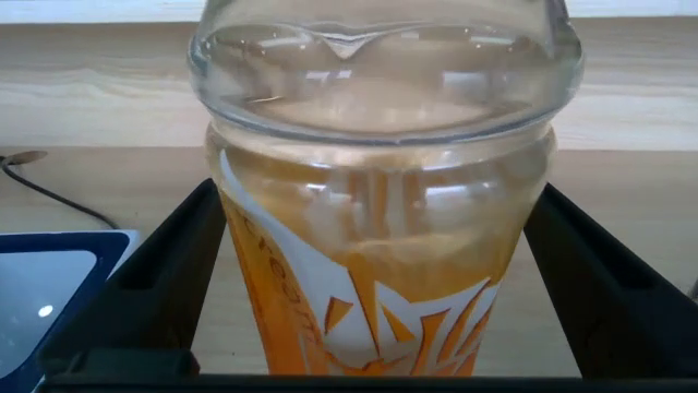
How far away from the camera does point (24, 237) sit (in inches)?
7.24

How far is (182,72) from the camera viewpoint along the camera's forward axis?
1.265 ft

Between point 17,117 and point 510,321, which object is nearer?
point 510,321

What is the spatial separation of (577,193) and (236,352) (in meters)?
0.313

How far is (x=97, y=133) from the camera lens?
17.16 inches

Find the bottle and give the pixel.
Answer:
(382, 218)

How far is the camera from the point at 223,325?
0.702ft

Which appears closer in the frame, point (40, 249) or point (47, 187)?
point (40, 249)

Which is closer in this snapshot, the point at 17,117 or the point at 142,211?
the point at 142,211

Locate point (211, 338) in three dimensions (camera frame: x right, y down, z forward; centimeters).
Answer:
(-8.0, 8.4, 20.8)

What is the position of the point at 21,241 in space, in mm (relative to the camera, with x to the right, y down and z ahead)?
(-168, 23, 182)

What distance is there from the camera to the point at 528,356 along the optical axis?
178 millimetres

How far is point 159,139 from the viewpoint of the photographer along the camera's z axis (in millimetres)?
432

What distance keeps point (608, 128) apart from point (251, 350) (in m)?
0.459

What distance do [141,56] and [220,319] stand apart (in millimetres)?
313

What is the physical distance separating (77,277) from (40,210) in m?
0.195

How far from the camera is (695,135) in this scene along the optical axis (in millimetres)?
404

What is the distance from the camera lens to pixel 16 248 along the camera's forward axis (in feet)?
0.587
